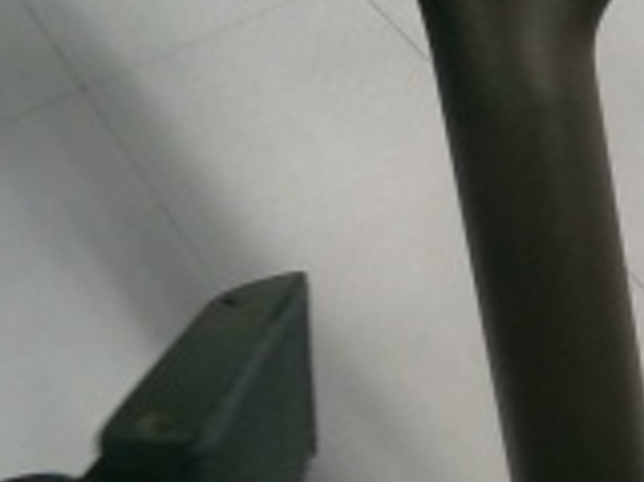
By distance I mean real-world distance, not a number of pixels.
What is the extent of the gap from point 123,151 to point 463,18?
0.201 metres

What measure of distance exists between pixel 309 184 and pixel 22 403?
92 millimetres

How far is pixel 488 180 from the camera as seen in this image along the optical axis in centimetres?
7.9

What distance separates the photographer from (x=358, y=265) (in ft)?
0.780

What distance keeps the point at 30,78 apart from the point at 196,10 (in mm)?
55

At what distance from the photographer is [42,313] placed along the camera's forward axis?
23.9 cm

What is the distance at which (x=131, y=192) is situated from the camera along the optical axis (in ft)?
0.851

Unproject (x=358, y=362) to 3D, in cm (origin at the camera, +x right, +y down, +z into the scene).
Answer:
(1.0, 3.0, 22.1)

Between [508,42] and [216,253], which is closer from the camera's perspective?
[508,42]

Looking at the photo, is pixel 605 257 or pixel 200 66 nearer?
pixel 605 257

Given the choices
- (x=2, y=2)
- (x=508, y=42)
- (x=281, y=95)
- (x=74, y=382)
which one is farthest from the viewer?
(x=2, y=2)

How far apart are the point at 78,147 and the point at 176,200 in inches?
1.39

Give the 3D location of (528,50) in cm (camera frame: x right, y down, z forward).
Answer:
(1.8, -1.7, 7.7)

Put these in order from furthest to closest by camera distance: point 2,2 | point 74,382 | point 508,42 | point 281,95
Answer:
point 2,2 → point 281,95 → point 74,382 → point 508,42

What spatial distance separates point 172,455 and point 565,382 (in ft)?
0.114

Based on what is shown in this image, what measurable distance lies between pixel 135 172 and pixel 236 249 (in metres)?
0.041

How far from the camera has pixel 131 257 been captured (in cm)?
24.7

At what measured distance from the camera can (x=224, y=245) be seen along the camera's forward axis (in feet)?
0.806

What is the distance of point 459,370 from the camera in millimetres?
217

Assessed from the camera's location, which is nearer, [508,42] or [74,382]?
[508,42]

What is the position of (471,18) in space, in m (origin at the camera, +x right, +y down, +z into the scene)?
(0.014, -0.020, 0.079)

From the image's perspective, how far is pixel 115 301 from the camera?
0.239m

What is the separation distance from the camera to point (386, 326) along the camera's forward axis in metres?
0.226
